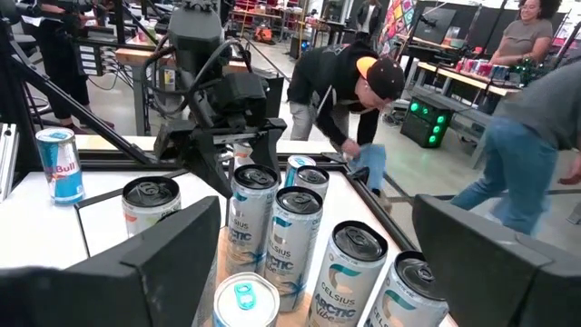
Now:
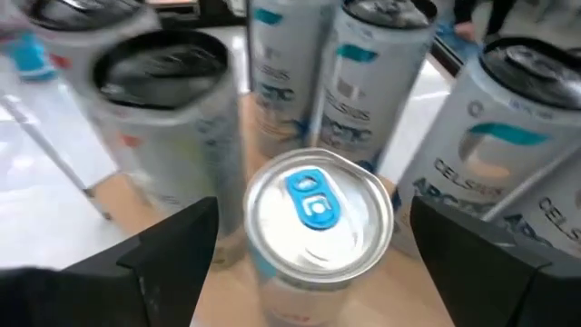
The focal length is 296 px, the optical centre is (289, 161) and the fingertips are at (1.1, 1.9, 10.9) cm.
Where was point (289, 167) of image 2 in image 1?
[237, 281]
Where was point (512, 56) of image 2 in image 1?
[347, 231]
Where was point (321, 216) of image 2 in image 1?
[247, 304]
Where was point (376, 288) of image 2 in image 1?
out of view
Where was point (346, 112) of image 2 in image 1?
[278, 251]
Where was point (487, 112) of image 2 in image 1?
[334, 258]
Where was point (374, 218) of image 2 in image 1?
[272, 305]
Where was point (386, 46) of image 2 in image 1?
[294, 221]
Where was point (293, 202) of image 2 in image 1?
[236, 297]
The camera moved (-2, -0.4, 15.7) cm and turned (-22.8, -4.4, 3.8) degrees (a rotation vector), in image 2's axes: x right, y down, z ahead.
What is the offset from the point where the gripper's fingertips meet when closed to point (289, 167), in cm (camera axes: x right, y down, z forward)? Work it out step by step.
In image 1: (237, 281)
Lens distortion: small
Without the rotation = (237, 281) rotated by (22.8, 4.4, -3.8) degrees = (267, 159)
Parallax in x = 267 − 289 = -22 px
Pixels from centre = 267 − 289 = -22 px
Depth = (focal length × move right − pixels from centre × move ahead) ÷ parallax = (296 × (-2) − (-22) × 15.7) ÷ (-22) = (-592 − (-345.4)) ÷ (-22) = -246.6 ÷ (-22) = 11.2 cm
Right of the camera = (x − centre x) × depth ÷ focal length = (289 − 289) × 11.2 ÷ 296 = 0.0 cm
Down from the camera = (y − centre y) × depth ÷ focal length = (167 − 161) × 11.2 ÷ 296 = 0.2 cm
Offset = (right, down, depth) − fingertips = (0.0, 0.2, 11.2) − (1.1, 1.9, 10.9) = (-1.1, -1.7, 0.3) cm
Would closing now pinch that exact spot? maybe
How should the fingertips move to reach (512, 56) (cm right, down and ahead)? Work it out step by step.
In image 1: (347, 231)
Lens distortion: small
Without the rotation = (347, 231) rotated by (22.8, 4.4, -3.8) degrees = (371, 107)
Parallax in x = 371 − 512 = -141 px
Pixels from centre = 371 − 289 = 82 px
Depth = (focal length × move right − pixels from centre × move ahead) ÷ parallax = (296 × (-2) − 82 × 15.7) ÷ (-141) = (-592 − 1287.4) ÷ (-141) = -1879.4 ÷ (-141) = 13.3 cm
Right of the camera ≈ 10.2 cm
Down from the camera ≈ -4.8 cm
Offset = (right, down, depth) − fingertips = (10.2, -4.8, 13.3) − (1.1, 1.9, 10.9) = (9.1, -6.7, 2.4) cm
Would closing now pinch that exact spot? no
